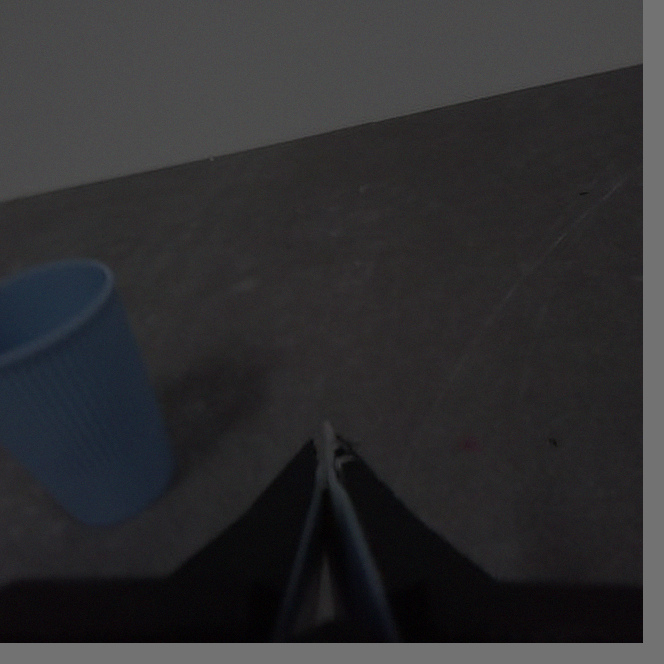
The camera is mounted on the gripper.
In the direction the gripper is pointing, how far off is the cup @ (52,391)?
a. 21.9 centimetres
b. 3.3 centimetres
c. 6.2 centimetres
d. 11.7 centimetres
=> d
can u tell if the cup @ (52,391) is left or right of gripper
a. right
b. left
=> b
